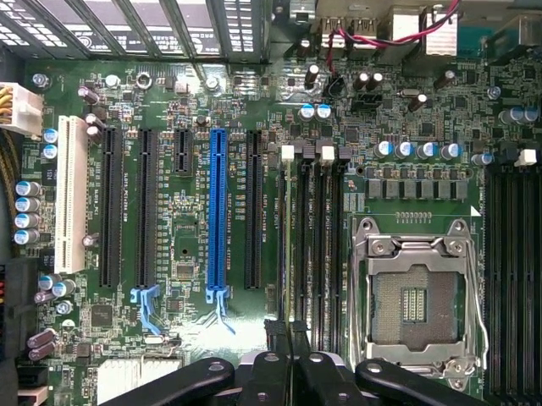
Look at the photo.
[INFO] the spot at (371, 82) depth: 19.2 cm
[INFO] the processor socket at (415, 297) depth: 19.6 cm
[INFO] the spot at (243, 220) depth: 19.6 cm
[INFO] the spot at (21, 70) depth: 19.3 cm
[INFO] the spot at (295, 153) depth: 19.2 cm
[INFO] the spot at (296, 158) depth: 19.3 cm
